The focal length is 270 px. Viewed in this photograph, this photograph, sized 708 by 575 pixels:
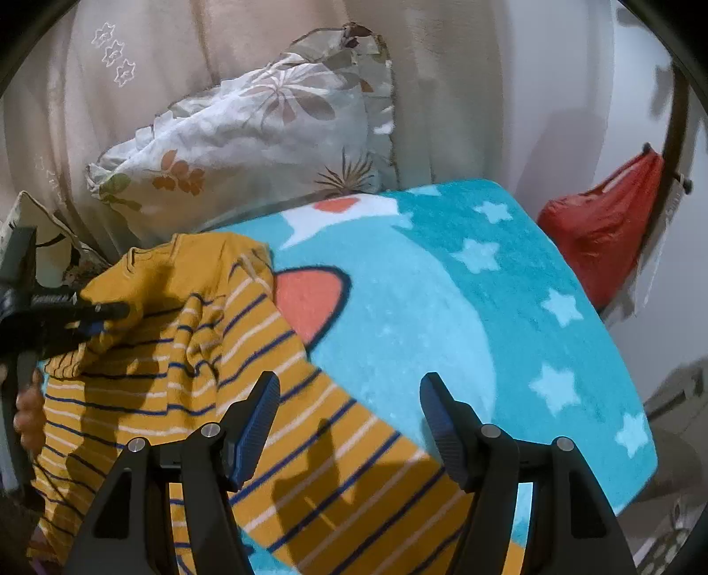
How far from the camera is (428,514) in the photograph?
0.134m

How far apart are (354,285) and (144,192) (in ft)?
1.065

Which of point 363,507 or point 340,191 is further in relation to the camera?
point 340,191

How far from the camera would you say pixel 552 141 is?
1.250 ft

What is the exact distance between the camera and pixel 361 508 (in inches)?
5.59

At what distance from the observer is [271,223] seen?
0.346m

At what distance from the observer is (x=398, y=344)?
0.217 metres

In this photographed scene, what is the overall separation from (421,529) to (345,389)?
0.397ft

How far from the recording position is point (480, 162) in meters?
0.357

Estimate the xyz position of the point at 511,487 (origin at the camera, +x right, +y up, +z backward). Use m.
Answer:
(0.041, -0.047, -0.049)

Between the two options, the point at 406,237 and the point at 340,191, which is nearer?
the point at 406,237

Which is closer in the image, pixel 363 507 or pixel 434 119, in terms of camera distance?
pixel 363 507

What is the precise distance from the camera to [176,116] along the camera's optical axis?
0.783 feet

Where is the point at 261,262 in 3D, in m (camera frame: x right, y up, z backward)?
(-0.094, 0.044, -0.277)

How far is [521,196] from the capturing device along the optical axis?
1.641ft

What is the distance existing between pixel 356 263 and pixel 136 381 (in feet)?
0.868

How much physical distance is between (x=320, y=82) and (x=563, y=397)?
0.404 m
